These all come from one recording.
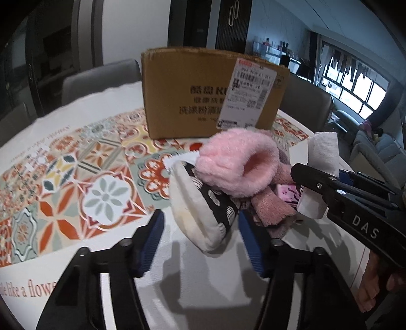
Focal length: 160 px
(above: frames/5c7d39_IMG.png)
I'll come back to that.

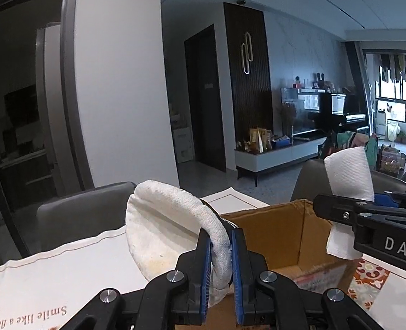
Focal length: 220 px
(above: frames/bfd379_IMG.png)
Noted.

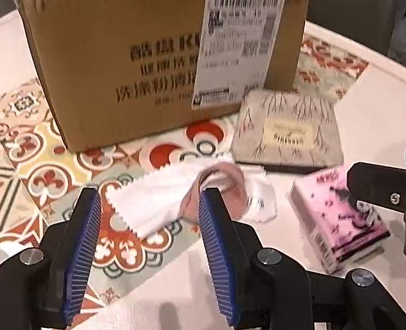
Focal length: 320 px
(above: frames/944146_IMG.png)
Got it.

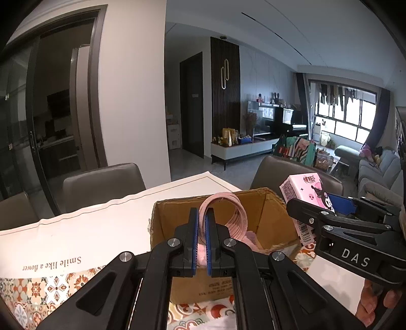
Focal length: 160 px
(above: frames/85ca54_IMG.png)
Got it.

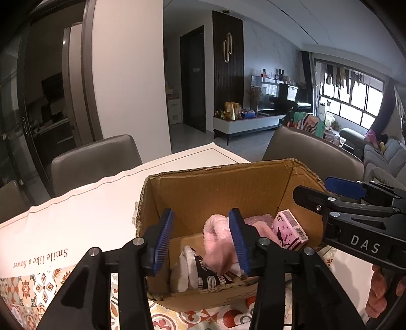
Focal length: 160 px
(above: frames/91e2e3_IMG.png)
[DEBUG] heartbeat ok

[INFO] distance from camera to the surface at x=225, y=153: 57 centimetres
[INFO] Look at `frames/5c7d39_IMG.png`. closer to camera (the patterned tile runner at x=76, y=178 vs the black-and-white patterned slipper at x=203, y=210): the black-and-white patterned slipper
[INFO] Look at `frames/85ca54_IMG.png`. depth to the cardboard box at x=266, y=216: 31 centimetres
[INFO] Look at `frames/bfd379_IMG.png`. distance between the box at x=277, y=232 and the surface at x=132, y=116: 121 centimetres
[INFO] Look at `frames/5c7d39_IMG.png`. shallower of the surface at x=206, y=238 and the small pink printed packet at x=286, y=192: the surface at x=206, y=238
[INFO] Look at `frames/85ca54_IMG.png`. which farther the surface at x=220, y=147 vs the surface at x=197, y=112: the surface at x=197, y=112
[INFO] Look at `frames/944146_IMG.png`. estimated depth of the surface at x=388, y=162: 27 centimetres
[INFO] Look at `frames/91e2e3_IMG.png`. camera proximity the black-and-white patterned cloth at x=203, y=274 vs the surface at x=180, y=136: the black-and-white patterned cloth at x=203, y=274
